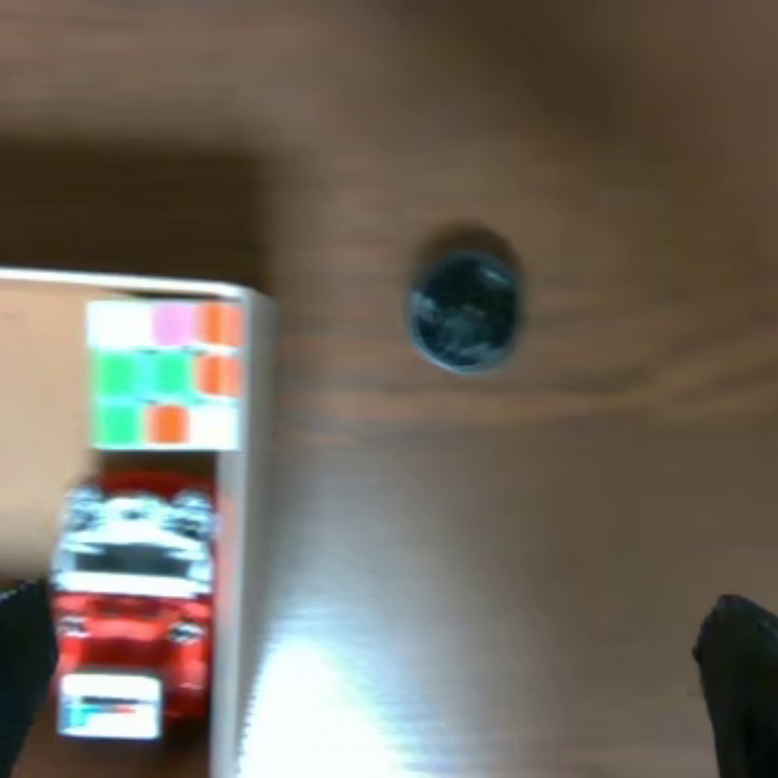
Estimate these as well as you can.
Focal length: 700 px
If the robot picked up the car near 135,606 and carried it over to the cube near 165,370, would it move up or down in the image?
up
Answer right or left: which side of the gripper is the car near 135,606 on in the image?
left
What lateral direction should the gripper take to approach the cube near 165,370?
left
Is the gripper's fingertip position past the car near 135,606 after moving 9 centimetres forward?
no
